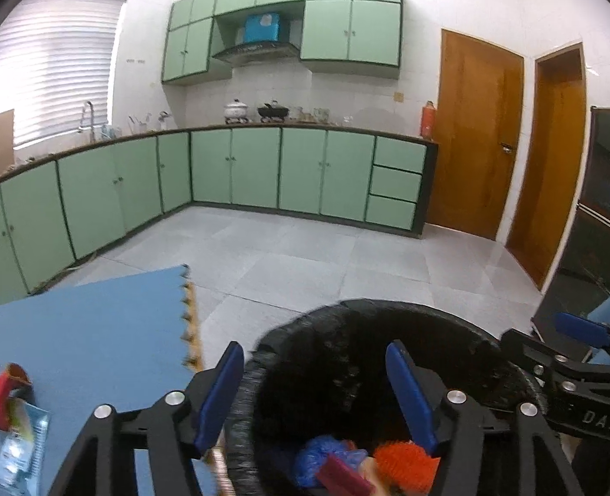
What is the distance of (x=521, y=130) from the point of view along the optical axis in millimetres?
1669

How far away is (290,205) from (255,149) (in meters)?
0.55

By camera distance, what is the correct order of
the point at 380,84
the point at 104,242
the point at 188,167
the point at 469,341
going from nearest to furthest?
the point at 469,341 → the point at 104,242 → the point at 380,84 → the point at 188,167

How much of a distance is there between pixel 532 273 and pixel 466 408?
2.25m

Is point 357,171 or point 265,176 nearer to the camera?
point 357,171

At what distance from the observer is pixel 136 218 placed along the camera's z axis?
5.762 ft

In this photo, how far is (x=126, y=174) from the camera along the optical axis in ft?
5.14

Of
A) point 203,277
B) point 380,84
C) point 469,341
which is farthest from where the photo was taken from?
point 380,84

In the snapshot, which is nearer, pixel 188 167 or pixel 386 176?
pixel 386 176

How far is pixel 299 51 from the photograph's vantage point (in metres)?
1.77

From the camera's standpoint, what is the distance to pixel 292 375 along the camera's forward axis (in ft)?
0.83

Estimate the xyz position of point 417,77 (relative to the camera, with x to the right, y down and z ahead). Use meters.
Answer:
(0.958, -1.549, 1.854)

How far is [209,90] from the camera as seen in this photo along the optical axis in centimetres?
239.7

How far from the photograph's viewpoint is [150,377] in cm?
21.0

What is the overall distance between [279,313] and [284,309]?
3.5cm

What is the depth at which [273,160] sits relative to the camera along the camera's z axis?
80.25 inches

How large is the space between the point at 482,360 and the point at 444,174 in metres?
2.28

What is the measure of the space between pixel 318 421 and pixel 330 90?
248.8 cm

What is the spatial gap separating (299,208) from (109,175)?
1.50 m

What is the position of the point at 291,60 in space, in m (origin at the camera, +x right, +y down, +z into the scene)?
(-0.146, -1.807, 2.090)

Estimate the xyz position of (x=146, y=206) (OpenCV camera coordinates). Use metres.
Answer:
(-1.261, -0.356, 1.847)

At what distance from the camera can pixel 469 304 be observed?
3.935 feet

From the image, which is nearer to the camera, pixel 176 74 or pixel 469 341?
pixel 469 341
